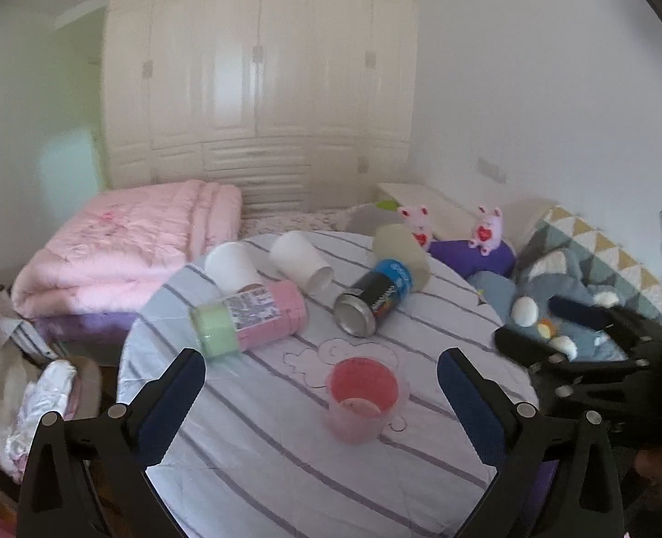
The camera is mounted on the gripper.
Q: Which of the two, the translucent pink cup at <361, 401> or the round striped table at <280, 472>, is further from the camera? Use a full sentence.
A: Given the translucent pink cup at <361, 401> and the round striped table at <280, 472>, the farther one from the lens is the translucent pink cup.
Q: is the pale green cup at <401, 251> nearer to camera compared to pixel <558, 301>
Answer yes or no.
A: no
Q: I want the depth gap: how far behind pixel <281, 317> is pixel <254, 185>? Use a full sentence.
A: Seen from the camera, pixel <254, 185> lies further off than pixel <281, 317> by about 164.7 cm.
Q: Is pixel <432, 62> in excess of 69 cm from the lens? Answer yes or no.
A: yes
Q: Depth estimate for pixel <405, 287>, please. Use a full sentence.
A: The distance from the camera to pixel <405, 287> comes out to 38.0 cm.
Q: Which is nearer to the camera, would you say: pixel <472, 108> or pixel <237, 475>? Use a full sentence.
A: Of pixel <472, 108> and pixel <237, 475>, the camera is closer to pixel <237, 475>.
